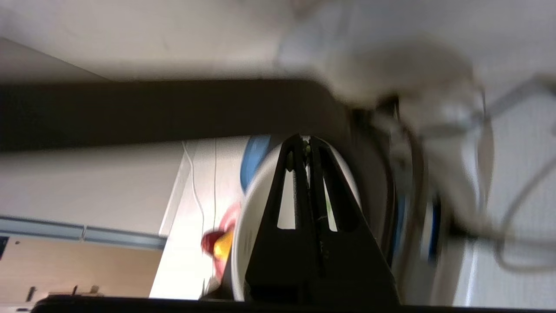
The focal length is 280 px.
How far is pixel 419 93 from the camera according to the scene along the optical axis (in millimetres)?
420

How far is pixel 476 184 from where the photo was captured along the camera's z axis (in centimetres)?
32.4

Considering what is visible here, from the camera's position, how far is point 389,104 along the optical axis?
1.522ft

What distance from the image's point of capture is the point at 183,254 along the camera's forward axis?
103.3cm

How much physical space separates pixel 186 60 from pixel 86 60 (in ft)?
1.47

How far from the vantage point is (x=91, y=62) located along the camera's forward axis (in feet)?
2.76

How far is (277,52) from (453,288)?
397 millimetres

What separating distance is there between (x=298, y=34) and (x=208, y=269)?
693mm

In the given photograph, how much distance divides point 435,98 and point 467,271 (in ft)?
0.77

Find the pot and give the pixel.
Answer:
[252,226]

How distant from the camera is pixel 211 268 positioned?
799 millimetres

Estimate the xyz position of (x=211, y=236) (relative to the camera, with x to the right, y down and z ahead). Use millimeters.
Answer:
(-178, 206, 737)

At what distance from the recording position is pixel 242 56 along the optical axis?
1.663 feet

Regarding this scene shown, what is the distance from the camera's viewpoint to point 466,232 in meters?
0.32

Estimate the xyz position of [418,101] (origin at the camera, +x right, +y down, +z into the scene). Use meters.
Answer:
(0.214, -0.087, 0.424)
